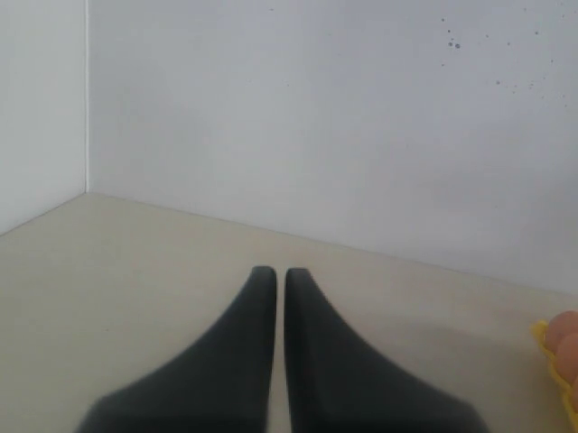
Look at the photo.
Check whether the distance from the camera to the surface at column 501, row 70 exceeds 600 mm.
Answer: nope
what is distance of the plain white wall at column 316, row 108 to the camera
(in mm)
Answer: 515 mm
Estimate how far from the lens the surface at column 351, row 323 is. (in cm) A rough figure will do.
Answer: 42 cm
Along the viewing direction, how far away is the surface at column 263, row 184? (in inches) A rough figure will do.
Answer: 22 in
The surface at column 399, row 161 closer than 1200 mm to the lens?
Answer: yep
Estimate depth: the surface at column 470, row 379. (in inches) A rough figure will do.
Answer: 14 in
